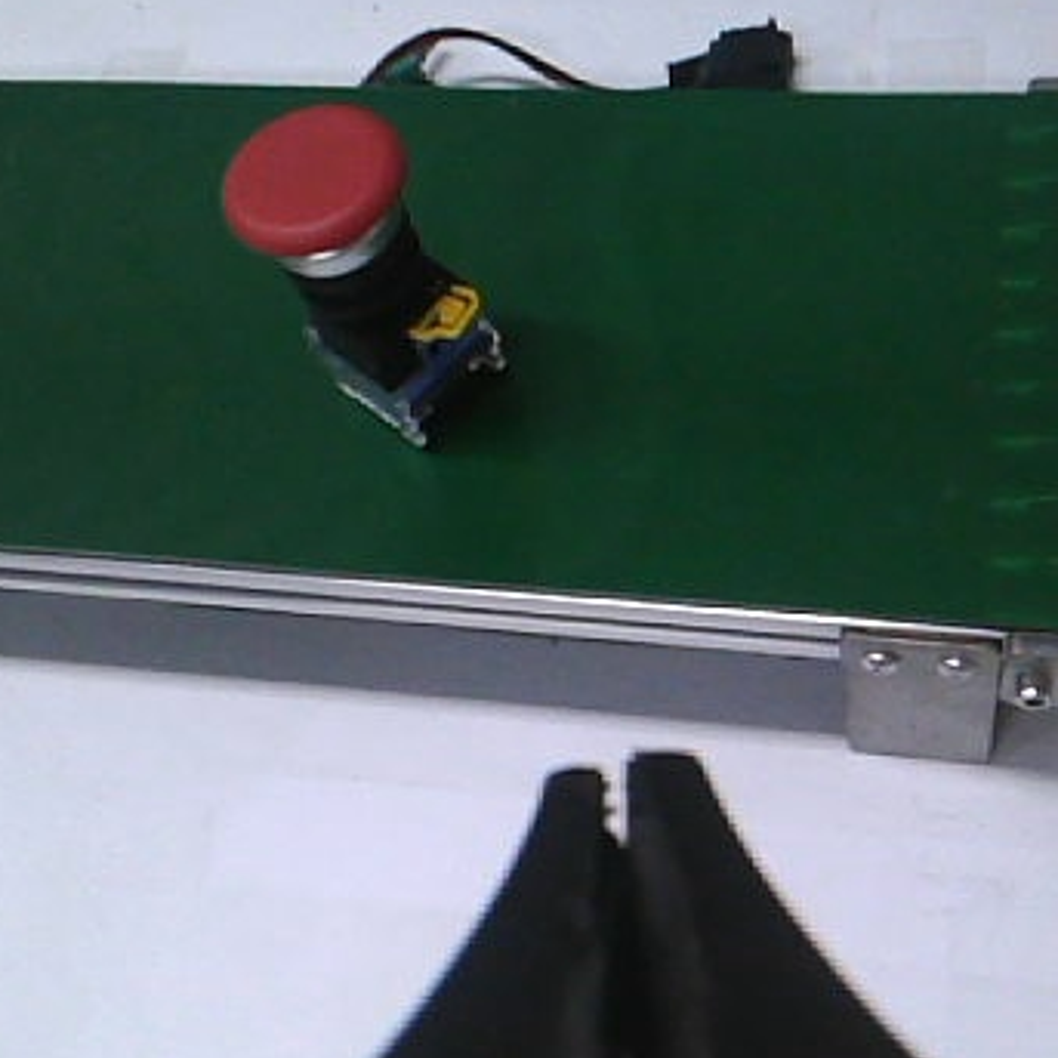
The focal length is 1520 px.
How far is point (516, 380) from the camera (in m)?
0.361
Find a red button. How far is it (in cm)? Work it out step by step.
Location: (322, 171)
Opposite edges: (227, 210), (405, 150)
Apparent size = √((405 - 227)² + (210 - 150)²) = 188 px
Real size ≈ 3.7 cm
Distance from the camera = focal length × real size / apparent size = 1520 × 3.7 / 188 = 29.9 cm
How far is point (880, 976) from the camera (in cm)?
34.7
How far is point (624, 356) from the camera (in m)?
0.359
